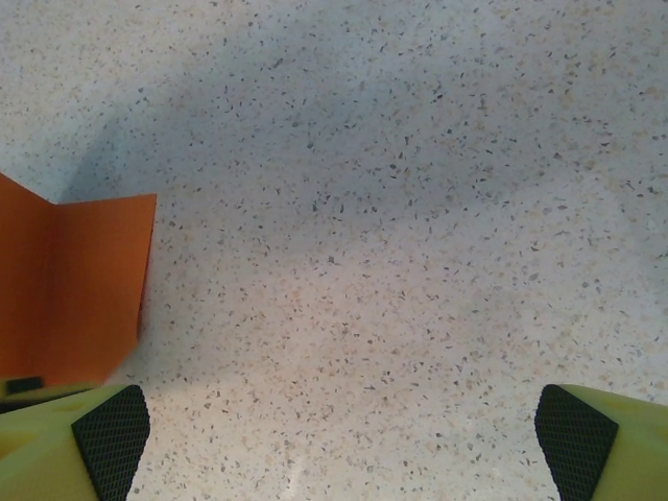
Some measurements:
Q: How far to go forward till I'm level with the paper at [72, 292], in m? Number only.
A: 0.172
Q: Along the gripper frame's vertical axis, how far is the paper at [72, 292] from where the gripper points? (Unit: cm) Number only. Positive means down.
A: 7.6
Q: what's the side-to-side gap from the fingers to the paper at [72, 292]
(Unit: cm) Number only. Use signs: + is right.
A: -18.5
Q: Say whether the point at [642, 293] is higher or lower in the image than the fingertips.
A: higher
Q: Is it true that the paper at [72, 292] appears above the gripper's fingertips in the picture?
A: yes
